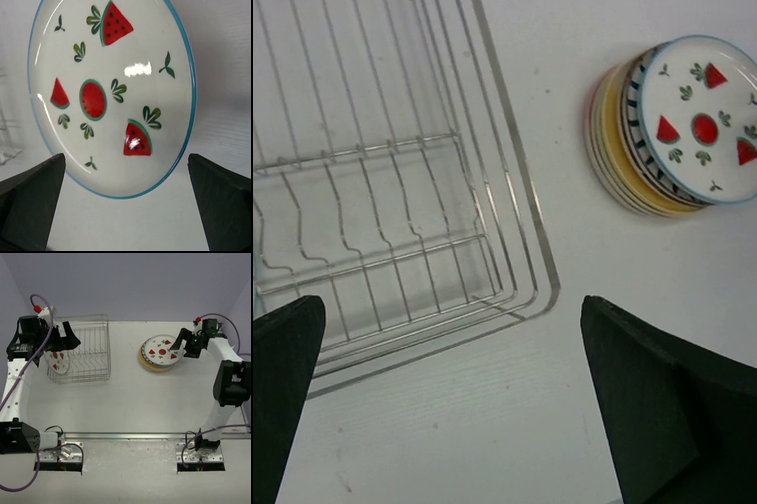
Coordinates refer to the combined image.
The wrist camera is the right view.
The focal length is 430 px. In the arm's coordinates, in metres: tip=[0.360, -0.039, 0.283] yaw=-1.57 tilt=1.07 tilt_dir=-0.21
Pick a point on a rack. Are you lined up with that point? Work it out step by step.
Rack: at (512, 153)
Where the gripper would land, going straight down: (356, 315)
Error right in the picture ≈ 0.166 m
Error up in the picture ≈ 0.182 m
Picture right, in the arm's axes = (cos(yaw), sin(yaw)) = (cos(-1.57), sin(-1.57)) = (0.001, -1.000)
Picture up, in the arm's axes = (-sin(yaw), cos(yaw)) = (1.000, 0.001)
Move = error right × picture right + error up × picture up = 0.166 × (0.001, -1.000) + 0.182 × (1.000, 0.001) = (0.182, -0.166) m
Goal = tip + move = (0.360, -0.039) + (0.182, -0.166) = (0.542, -0.205) m
Distance to move = √(0.182² + (-0.166)²) = 0.246 m
Lined up (within 0.02 m)? 0.246 ≥ 0.02, so no
